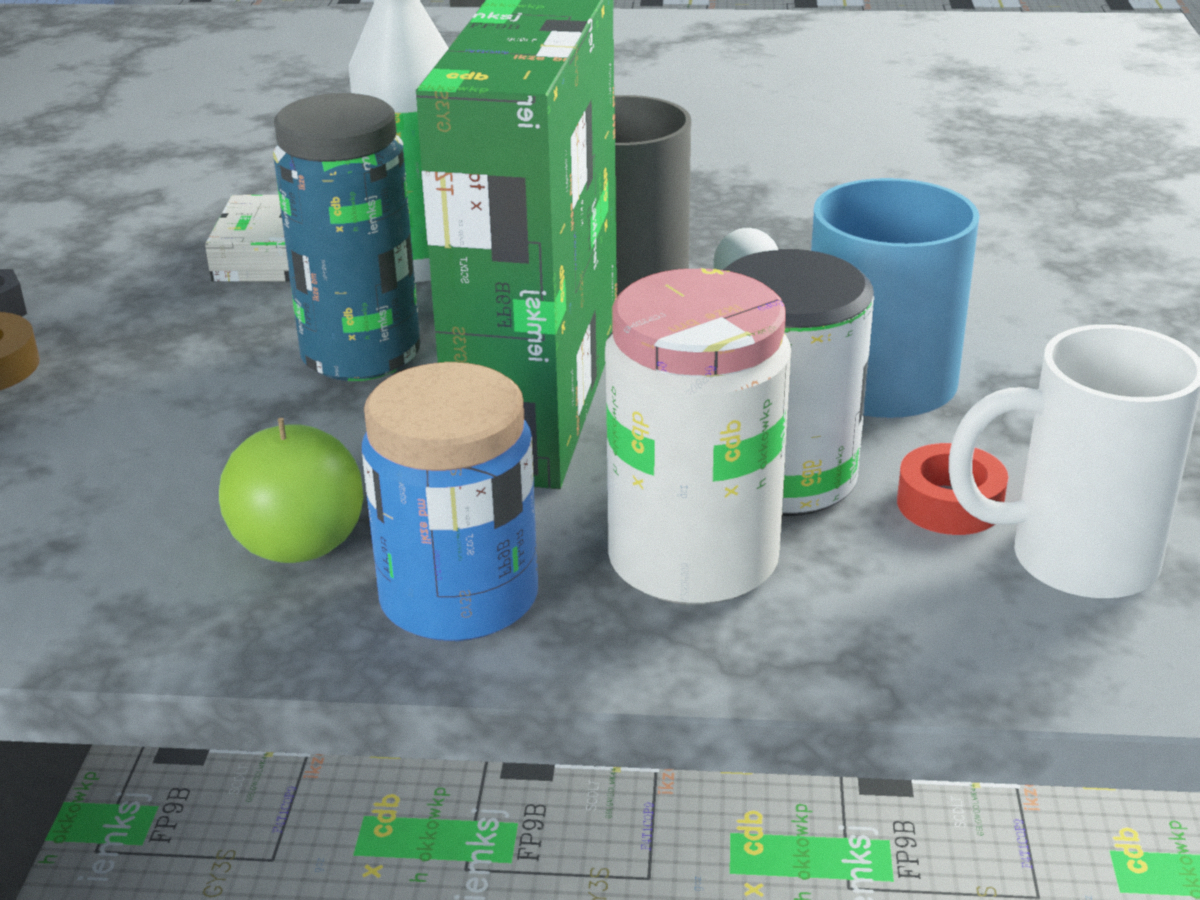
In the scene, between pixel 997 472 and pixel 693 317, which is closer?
pixel 693 317

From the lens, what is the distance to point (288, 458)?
707mm

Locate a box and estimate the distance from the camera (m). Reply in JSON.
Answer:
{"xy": [525, 207], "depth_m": 0.705}

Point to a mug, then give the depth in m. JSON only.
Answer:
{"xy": [1093, 458], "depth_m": 0.672}

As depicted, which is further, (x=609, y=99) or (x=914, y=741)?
(x=609, y=99)

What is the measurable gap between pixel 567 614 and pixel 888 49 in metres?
0.79

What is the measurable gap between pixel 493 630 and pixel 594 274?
0.23m

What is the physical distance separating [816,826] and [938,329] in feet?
3.29

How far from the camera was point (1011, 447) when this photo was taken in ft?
2.66

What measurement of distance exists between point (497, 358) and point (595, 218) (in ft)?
0.36

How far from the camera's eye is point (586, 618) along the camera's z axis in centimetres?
70.1

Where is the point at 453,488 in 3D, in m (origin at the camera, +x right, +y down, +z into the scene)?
(-0.059, 0.015, 0.639)

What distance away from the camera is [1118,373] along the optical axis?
2.348 feet

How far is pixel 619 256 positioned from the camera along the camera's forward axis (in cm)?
94.3

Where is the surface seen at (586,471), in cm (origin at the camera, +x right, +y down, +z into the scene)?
(-0.7, 1.1, 79.9)

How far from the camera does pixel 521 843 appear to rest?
168.7cm

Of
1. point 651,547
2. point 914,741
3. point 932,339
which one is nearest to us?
point 914,741

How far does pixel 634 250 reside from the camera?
942 mm

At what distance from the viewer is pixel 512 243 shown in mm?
716
